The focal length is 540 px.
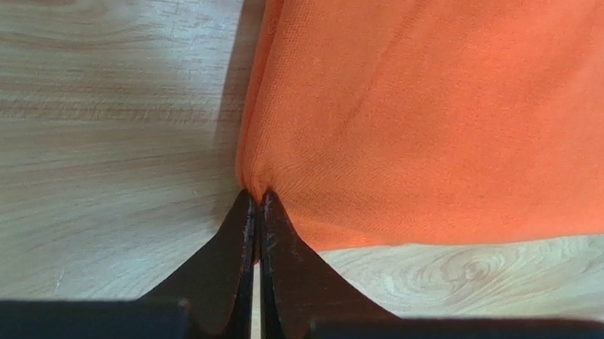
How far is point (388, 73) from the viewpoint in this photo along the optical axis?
0.484 ft

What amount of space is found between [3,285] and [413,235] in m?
0.128

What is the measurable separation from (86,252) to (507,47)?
13.3 cm

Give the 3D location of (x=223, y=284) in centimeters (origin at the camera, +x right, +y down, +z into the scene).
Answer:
(-1.3, 1.8, 8.6)

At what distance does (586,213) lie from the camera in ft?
0.771

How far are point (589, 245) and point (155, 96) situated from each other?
22.6 cm

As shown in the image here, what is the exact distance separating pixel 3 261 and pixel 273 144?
73mm

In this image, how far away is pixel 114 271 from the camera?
5.68 inches

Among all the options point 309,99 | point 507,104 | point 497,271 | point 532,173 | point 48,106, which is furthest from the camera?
point 497,271

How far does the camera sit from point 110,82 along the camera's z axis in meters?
0.116

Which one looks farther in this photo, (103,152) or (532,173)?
(532,173)

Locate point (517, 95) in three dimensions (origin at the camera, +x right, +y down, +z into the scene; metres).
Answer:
(0.068, -0.024, 0.176)

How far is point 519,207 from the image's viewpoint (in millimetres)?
211

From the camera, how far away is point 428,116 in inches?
6.42

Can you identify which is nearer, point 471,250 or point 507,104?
point 507,104

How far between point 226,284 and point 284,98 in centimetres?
6.2

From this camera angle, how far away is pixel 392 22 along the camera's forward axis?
5.51 inches

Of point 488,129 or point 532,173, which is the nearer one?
point 488,129

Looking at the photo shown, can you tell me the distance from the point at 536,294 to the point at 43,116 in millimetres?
237

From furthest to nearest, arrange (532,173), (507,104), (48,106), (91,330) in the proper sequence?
(532,173) → (507,104) → (48,106) → (91,330)

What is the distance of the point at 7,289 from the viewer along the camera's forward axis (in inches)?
5.18

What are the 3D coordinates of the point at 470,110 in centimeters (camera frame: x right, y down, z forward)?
(5.1, -1.8, 17.0)

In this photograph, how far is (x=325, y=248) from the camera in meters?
0.176
